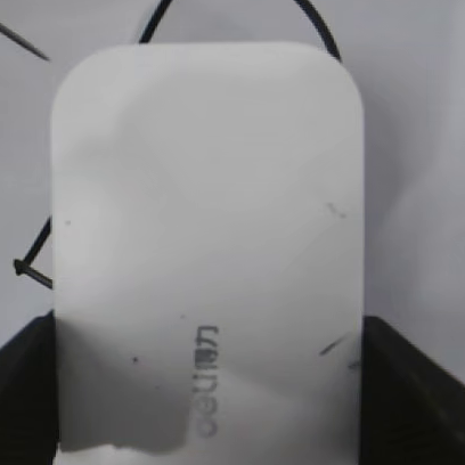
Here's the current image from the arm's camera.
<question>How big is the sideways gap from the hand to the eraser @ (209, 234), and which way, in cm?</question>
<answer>right: 0.1 cm</answer>
